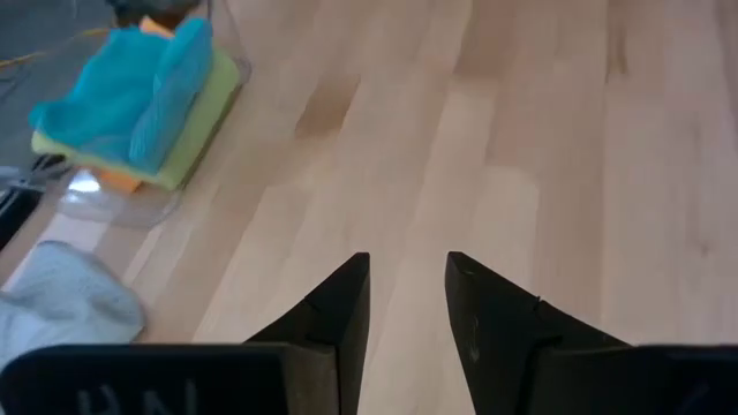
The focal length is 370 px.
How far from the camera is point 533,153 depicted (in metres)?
0.321

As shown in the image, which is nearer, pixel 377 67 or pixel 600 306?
pixel 600 306

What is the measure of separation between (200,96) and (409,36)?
0.773ft

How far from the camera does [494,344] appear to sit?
0.073 meters

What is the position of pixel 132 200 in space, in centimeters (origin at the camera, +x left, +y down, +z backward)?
(23.6, -1.1, -36.4)

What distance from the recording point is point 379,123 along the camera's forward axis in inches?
14.36

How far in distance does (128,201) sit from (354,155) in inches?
8.95

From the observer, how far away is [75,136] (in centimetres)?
33.2

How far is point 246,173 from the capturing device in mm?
360

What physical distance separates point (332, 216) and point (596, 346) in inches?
10.75

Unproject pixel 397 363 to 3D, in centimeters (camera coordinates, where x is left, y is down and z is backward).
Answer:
(-1.7, 10.5, -25.6)

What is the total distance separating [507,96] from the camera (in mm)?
357

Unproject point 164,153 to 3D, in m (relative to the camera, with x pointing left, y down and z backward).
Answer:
(0.188, -0.052, -0.336)

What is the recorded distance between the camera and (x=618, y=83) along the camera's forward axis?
1.133 ft

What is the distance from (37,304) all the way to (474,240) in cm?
36.2

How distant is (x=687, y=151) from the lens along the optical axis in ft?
0.987

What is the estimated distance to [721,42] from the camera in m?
0.352

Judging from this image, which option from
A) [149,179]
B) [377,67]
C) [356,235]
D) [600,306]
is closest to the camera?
[600,306]

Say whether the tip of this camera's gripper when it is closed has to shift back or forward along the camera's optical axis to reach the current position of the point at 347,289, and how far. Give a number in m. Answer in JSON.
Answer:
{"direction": "back", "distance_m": 0.029}

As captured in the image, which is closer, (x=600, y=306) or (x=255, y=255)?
(x=600, y=306)

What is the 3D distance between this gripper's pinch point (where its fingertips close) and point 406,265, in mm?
182

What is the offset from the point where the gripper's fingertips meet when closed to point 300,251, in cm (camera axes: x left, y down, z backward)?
(6.9, 1.5, -20.0)

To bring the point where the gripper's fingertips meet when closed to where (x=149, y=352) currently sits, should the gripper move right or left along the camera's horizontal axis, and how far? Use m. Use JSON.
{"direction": "left", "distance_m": 0.031}

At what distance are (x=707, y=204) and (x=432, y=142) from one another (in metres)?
0.215

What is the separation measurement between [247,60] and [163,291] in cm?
28.3

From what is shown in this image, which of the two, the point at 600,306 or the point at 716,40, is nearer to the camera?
the point at 600,306

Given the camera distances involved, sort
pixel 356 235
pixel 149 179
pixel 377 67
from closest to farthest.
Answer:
pixel 356 235
pixel 149 179
pixel 377 67
